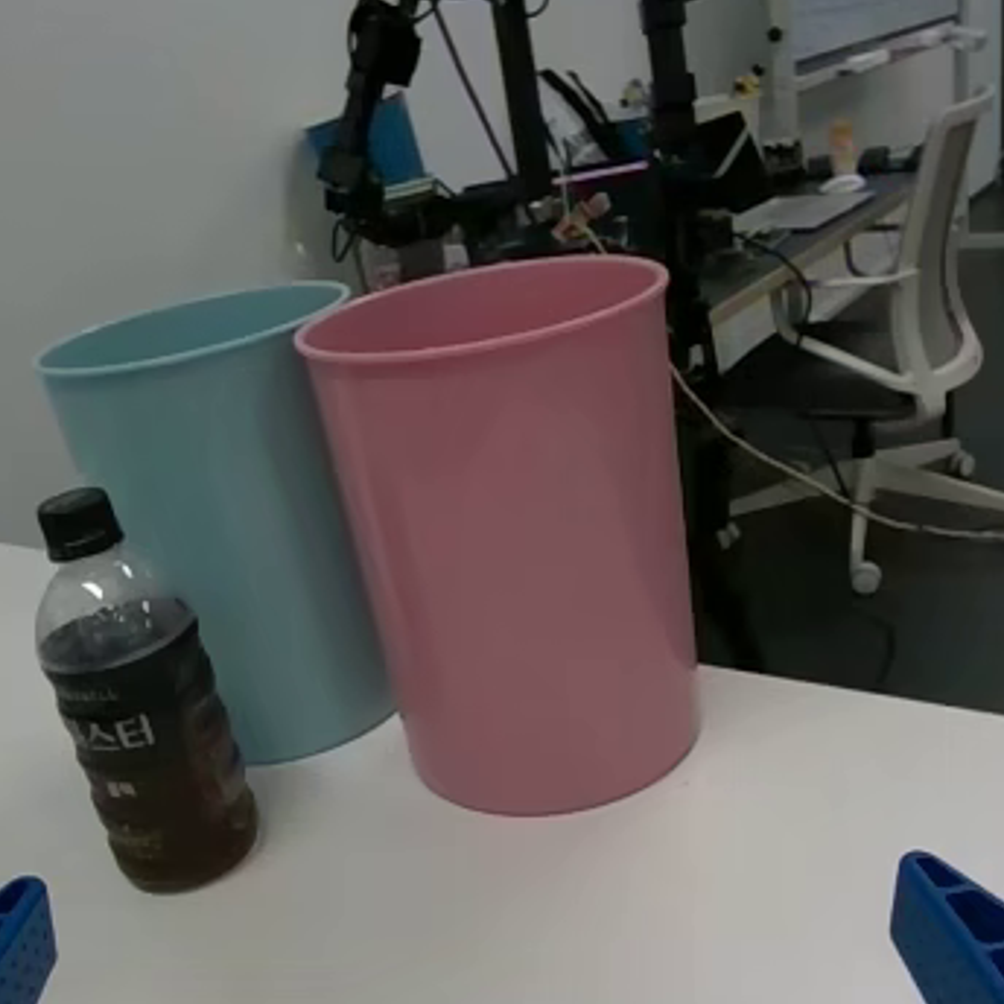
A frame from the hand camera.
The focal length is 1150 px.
Edge to edge, the bottle seen at [135, 687] spans 64mm.
At its longest, the bottle seen at [135, 687] measures roughly 184mm.
A gripper closing on the black cap needs an opening of about 28mm.
A straight line from the bottle seen at [135, 687] to the black cap seen at [77, 523] would be 71mm long.
